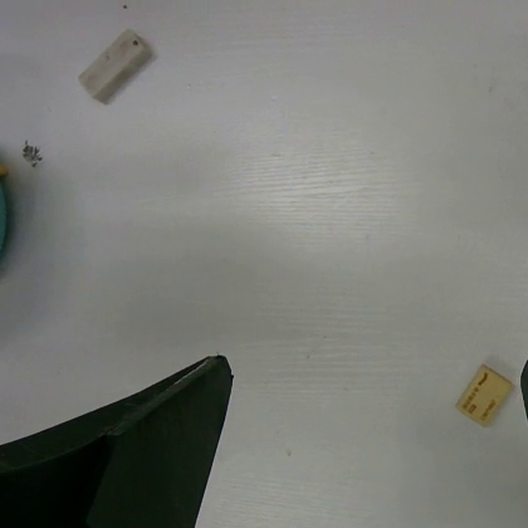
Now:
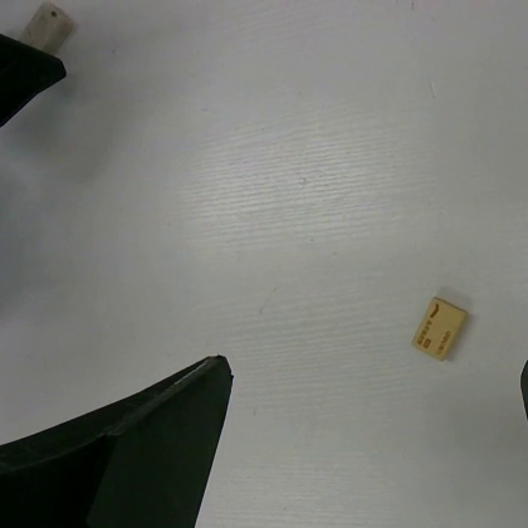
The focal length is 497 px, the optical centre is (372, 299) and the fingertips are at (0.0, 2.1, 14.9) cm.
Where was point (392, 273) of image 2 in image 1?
[444, 336]
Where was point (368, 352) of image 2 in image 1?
[412, 409]
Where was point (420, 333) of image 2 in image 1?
[466, 398]
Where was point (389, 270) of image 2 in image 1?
[440, 333]
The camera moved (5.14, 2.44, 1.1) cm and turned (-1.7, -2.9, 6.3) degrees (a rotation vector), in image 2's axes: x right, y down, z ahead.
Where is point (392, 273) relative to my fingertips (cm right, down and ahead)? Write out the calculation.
Same point in image 1: (444, 336)
Lens distortion: small
Without the rotation = (444, 336) rotated by (1.7, 2.9, -6.3) degrees = (473, 312)
Parallax in x = 473 - 392 = 81 px
Pixels from centre = 473 - 372 = 101 px
Depth = (focal length * move right - pixels from centre * move ahead) / parallax = (497 * 5.14 - 101 * 1.1) / 81 = (2554.58 - 111.1) / 81 = 2443.48 / 81 = 30.2 cm
Right of the camera = (x - centre x) * depth / focal length = (392 - 372) * 30.2 / 497 = 1.2 cm
Down from the camera = (y - centre y) * depth / focal length = (273 - 299) * 30.2 / 497 = -1.6 cm
Offset = (right, down, depth) - fingertips = (1.2, -1.6, 30.2) - (0.0, 2.1, 14.9) = (1.2, -3.7, 15.3) cm
Between the fingers? no
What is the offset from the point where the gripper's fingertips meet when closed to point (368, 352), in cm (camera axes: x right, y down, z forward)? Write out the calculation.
Same point in image 1: (412, 409)
Lens distortion: small
Without the rotation = (412, 409) rotated by (1.7, 2.9, -6.3) degrees = (448, 388)
Parallax in x = 448 - 368 = 80 px
Pixels from centre = 448 - 372 = 76 px
Depth = (focal length * move right - pixels from centre * move ahead) / parallax = (497 * 5.14 - 76 * 1.1) / 80 = (2554.58 - 83.6) / 80 = 2470.98 / 80 = 30.9 cm
Right of the camera = (x - centre x) * depth / focal length = (368 - 372) * 30.9 / 497 = -0.2 cm
Down from the camera = (y - centre y) * depth / focal length = (352 - 299) * 30.9 / 497 = 3.3 cm
Offset = (right, down, depth) - fingertips = (-0.2, 3.3, 30.9) - (0.0, 2.1, 14.9) = (-0.2, 1.2, 16.0) cm
Between the fingers? no
